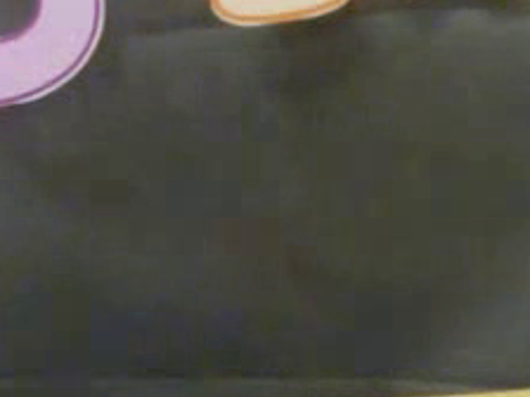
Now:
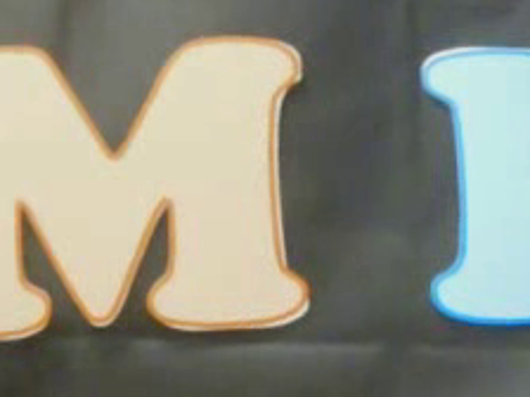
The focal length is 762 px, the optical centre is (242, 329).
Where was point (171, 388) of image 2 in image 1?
[490, 70]
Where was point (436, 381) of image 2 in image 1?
out of view
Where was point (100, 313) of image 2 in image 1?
out of view
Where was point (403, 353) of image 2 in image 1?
out of view
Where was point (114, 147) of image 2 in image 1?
out of view
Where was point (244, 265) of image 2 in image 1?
out of view
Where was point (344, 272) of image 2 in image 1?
out of view
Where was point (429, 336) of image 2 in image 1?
out of view
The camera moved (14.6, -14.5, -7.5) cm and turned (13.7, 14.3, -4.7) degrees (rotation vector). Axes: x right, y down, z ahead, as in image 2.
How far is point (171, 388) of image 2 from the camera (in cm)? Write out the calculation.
Match in image 1: (490, 70)
Lens distortion: too large to triangulate
Estimated depth ≈ 72.8 cm
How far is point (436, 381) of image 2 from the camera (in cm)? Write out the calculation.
Match in image 1: out of view, so can't triangulate
Estimated depth ≈ 71.6 cm
